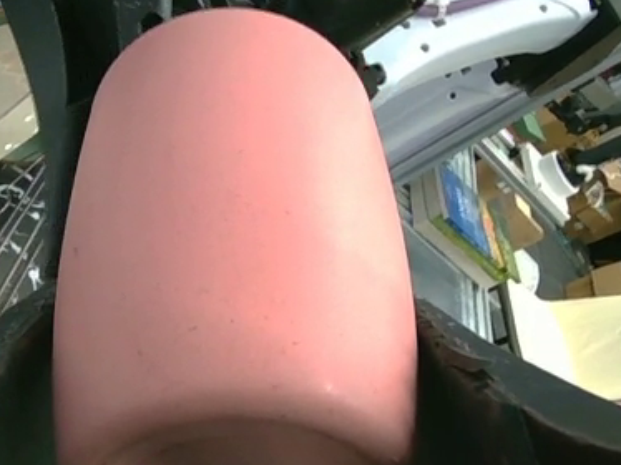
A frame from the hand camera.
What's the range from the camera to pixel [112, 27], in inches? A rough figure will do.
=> It's 8 in away.
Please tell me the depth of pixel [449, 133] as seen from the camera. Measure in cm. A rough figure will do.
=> It's 92 cm away.
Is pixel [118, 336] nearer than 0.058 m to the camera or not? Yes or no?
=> no
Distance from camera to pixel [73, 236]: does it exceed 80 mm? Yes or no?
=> yes
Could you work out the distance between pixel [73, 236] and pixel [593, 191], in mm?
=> Just about 4620 mm.
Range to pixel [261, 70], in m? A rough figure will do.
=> 0.13 m, roughly.
